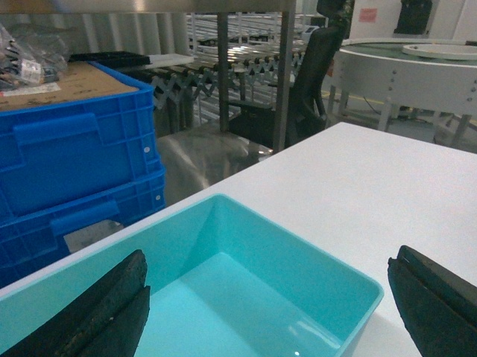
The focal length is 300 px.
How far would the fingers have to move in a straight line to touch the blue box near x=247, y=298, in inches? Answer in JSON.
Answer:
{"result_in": 12.0}
